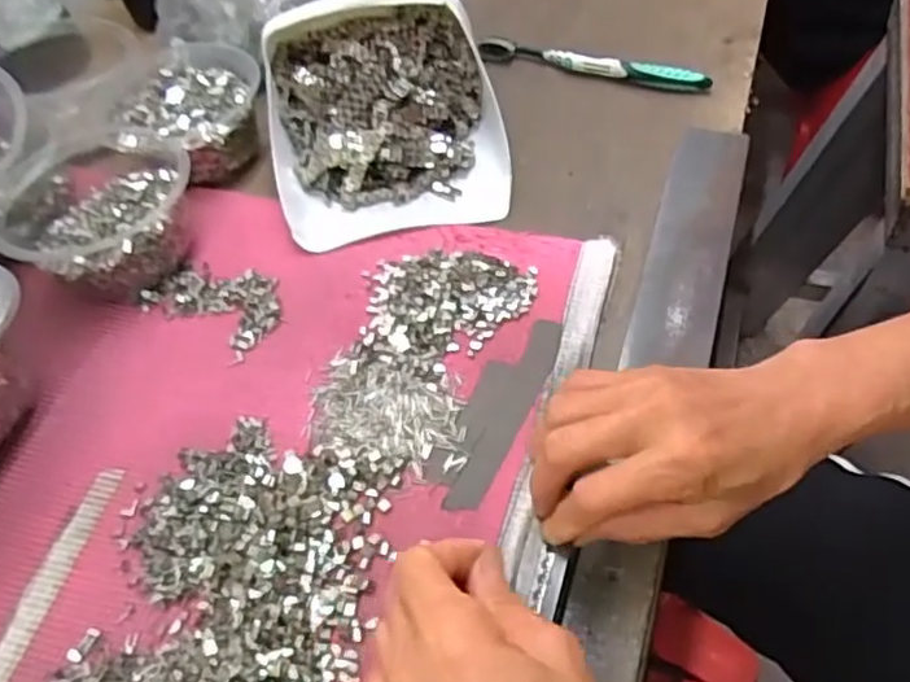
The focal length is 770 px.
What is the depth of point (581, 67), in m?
0.59
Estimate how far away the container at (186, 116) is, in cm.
56.1
